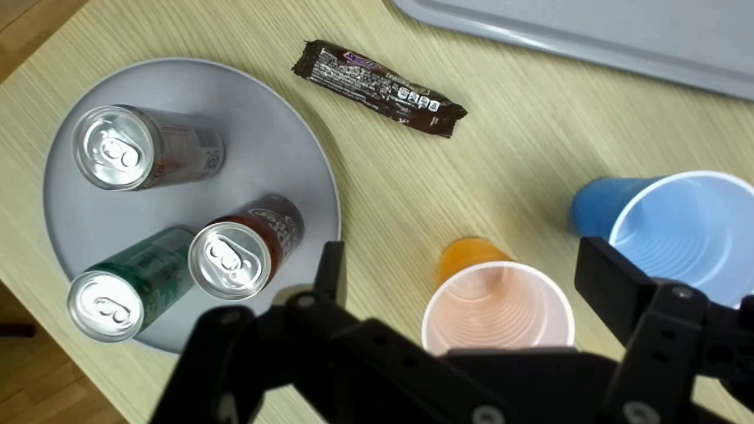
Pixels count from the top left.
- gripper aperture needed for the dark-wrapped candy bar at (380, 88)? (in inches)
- Approximately 1.3 in
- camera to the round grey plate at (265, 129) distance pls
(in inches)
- Approximately 14.3 in
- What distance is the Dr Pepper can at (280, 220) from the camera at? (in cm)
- Approximately 32.1 cm
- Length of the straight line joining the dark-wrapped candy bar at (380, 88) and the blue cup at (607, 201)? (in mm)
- Approximately 180 mm
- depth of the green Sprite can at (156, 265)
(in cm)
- Approximately 31.2 cm
